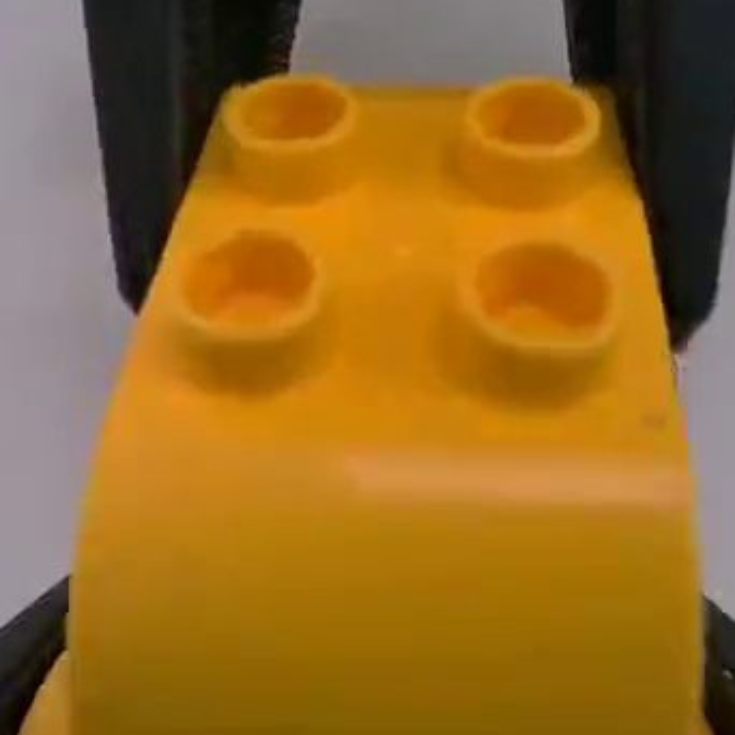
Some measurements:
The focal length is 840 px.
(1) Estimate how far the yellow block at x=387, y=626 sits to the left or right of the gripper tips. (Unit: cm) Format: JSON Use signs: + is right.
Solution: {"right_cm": 0.1}
